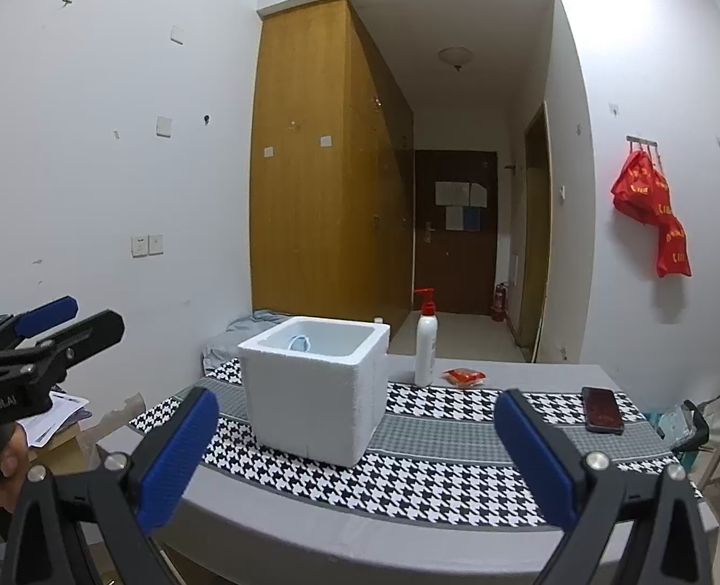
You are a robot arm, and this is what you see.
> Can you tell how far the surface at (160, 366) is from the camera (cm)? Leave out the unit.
127.0
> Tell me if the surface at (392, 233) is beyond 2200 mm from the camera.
yes
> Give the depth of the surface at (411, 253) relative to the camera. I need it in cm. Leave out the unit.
412.0
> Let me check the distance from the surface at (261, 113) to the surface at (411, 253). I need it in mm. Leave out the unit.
2755
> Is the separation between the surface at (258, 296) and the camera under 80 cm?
no
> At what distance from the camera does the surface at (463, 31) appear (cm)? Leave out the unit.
180.1
